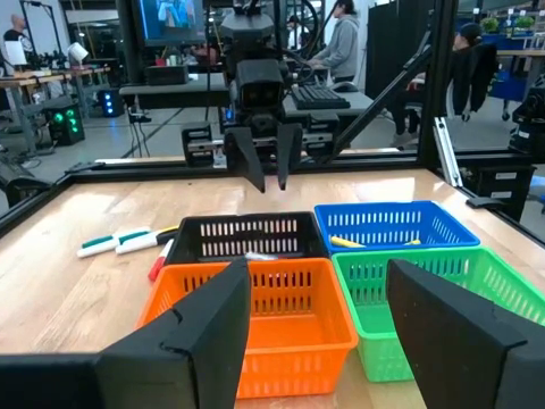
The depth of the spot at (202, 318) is 0.07 meters.
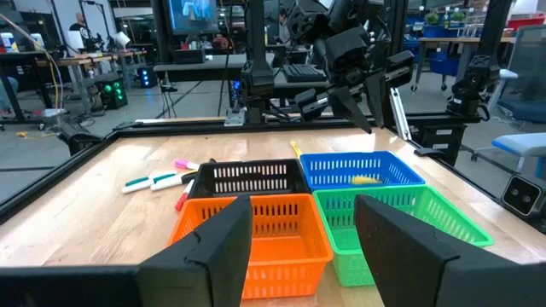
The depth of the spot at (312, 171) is 0.46 meters.
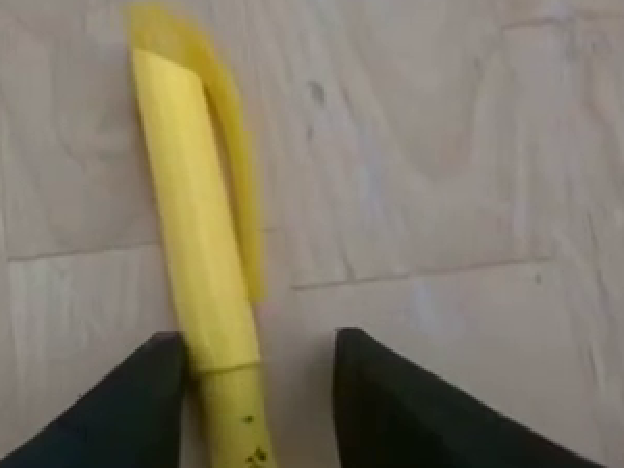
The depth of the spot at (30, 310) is 0.11 meters.
